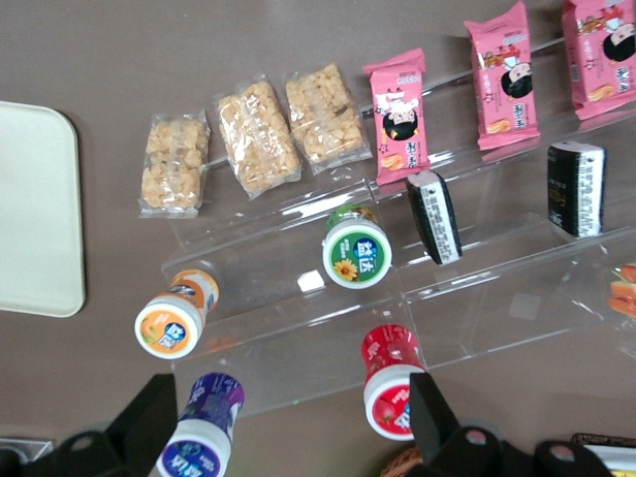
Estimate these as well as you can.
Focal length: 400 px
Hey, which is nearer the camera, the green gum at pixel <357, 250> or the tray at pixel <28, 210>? green gum
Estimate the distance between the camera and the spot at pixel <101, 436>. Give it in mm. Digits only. 100
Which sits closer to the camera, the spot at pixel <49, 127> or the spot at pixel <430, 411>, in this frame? spot at pixel <430, 411>
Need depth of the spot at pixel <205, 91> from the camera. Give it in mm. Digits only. 448
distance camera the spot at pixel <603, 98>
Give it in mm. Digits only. 374
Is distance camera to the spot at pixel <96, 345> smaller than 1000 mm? Yes
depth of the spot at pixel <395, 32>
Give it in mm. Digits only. 423
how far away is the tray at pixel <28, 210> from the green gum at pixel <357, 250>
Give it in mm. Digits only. 434
